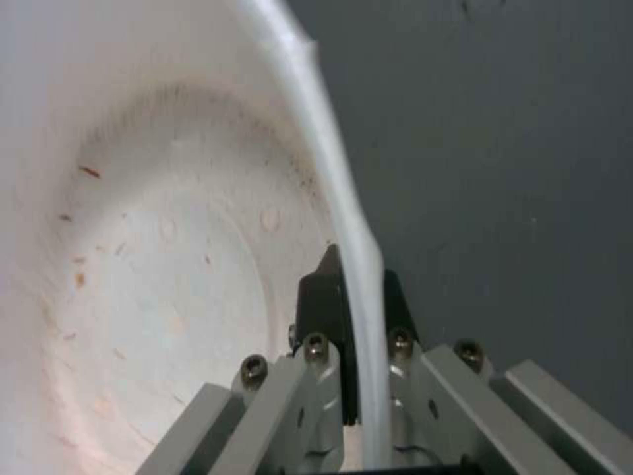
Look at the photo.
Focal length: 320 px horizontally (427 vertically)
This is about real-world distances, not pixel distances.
- Next, the distance between point [611, 362] and point [478, 138].
- 3.8 inches
- Estimate the distance from the camera to point [391, 236].
- About 7.0 inches.
- Distance from camera to point [480, 273]: does it exceed 15 inches? Answer yes or no.
- no
- What distance separates point [382, 113] from the camera?
- 6.8 inches from the camera.
- what depth is point [611, 362] at
- It's roughly 5.8 inches from the lens.
- Find the distance between point [480, 273] and point [395, 62].
- Somewhere around 3.6 inches.
